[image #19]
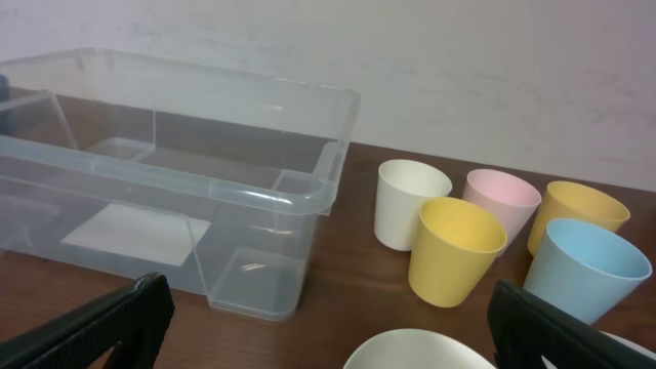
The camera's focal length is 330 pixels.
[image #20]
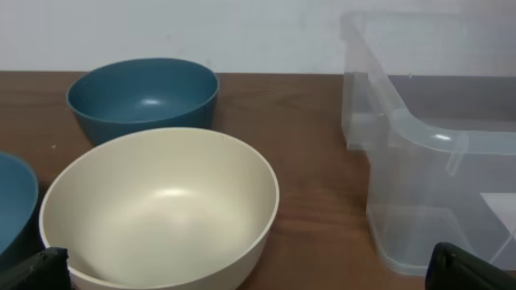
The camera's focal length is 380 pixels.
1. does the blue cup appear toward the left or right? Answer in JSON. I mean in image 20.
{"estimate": "left"}
